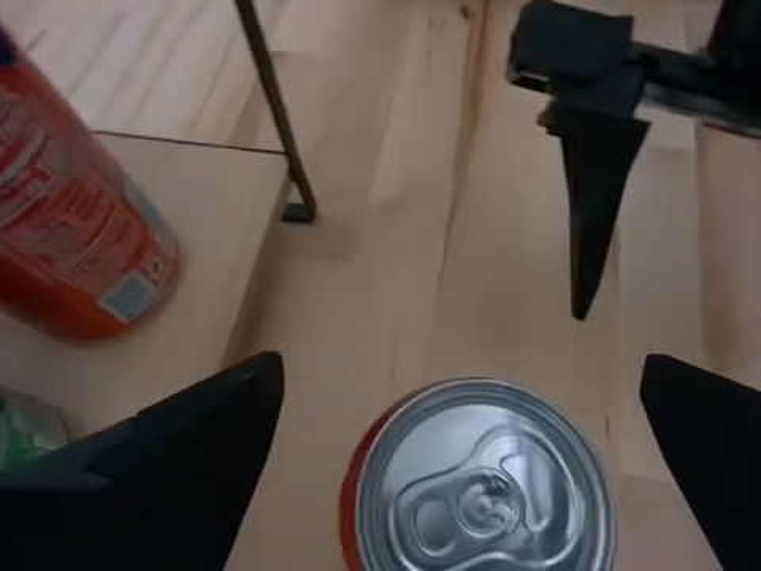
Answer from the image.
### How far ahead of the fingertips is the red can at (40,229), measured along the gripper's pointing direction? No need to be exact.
5 centimetres more.

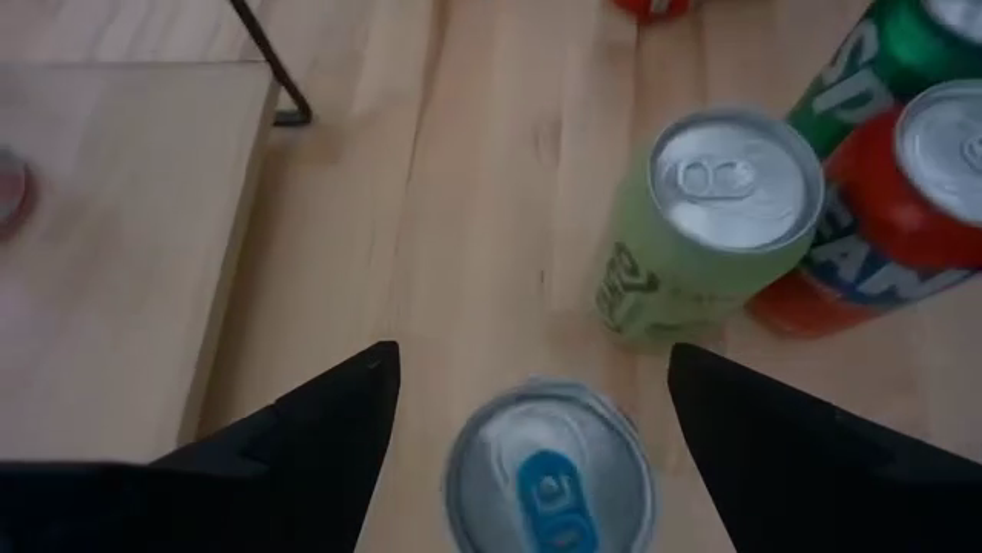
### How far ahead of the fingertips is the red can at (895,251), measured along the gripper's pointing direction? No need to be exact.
6 centimetres more.

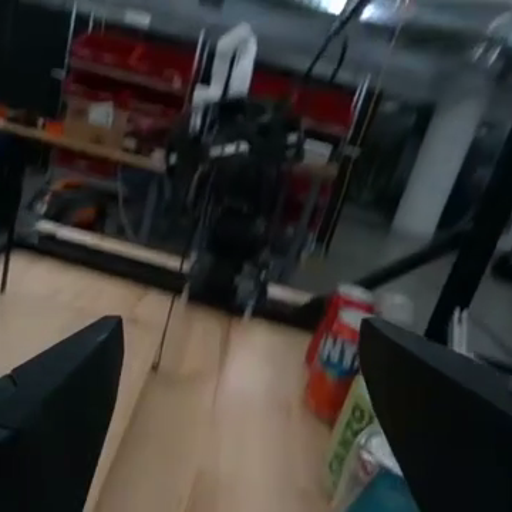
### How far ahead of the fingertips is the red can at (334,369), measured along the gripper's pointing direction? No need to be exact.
35 centimetres more.

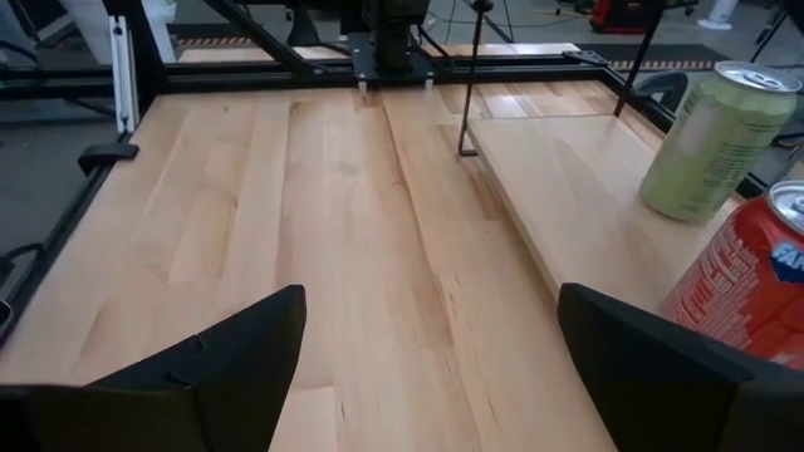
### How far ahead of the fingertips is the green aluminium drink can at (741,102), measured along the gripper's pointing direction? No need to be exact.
21 centimetres more.

